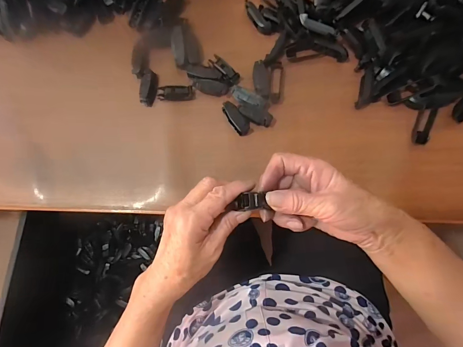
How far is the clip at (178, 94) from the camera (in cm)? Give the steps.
Edge pixels: (157, 93), (195, 93)
Physical size ≈ 5.2 cm
Apparent size = 195 - 157 = 38 px
Focal length ≈ 290 px
Distance from the camera = focal length × physical size / apparent size = 290 × 5.2 / 38 = 39.7 cm
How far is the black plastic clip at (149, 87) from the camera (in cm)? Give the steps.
Edge pixels: (150, 69), (147, 106)
Physical size ≈ 5.2 cm
Apparent size = √((150 - 147)² + (106 - 69)²) = 37 px
Distance from the camera = focal length × physical size / apparent size = 290 × 5.2 / 37 = 40.8 cm
